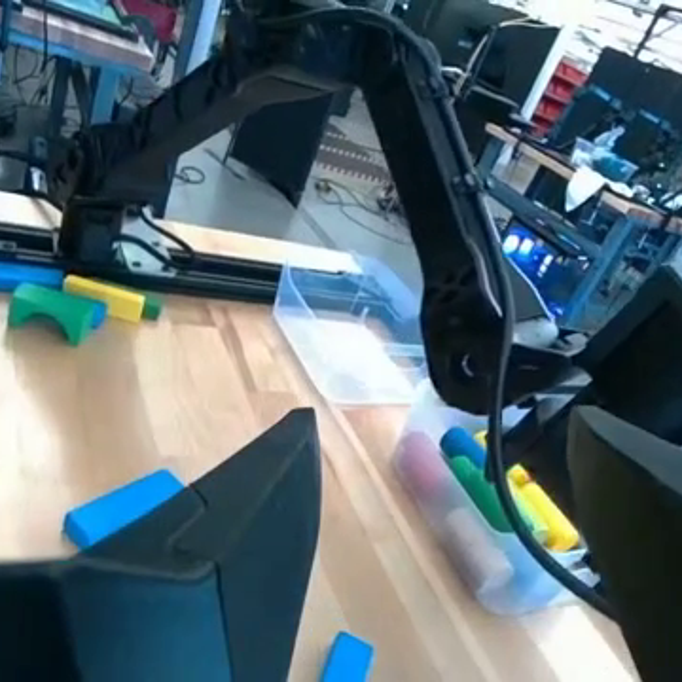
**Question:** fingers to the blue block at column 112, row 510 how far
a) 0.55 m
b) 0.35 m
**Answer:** b

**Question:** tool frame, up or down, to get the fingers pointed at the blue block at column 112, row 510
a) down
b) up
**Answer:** a

